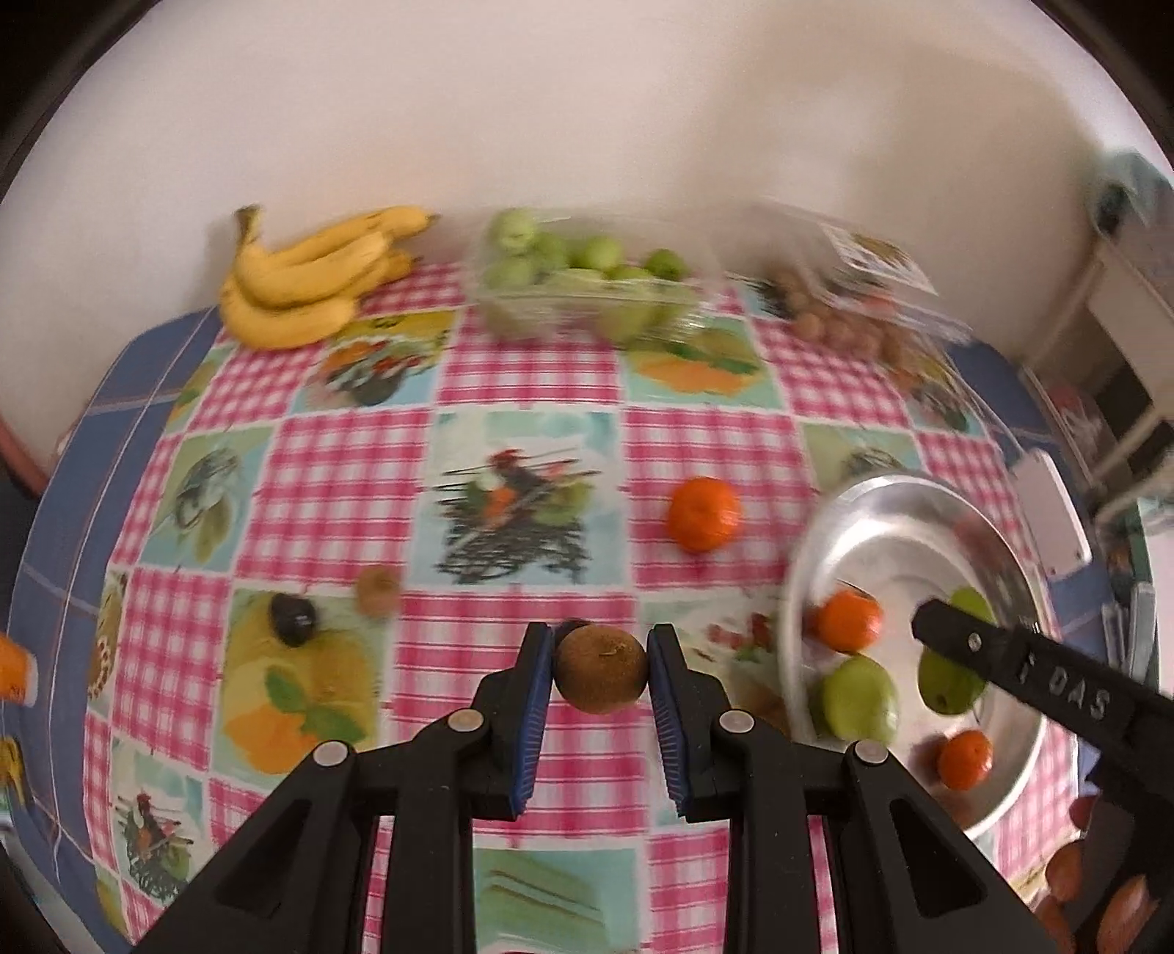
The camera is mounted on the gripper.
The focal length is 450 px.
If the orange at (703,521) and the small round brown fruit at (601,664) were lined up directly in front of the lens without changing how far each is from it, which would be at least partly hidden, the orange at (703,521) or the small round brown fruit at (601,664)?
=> The orange
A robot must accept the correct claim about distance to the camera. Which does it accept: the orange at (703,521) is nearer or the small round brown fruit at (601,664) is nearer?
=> The small round brown fruit is nearer
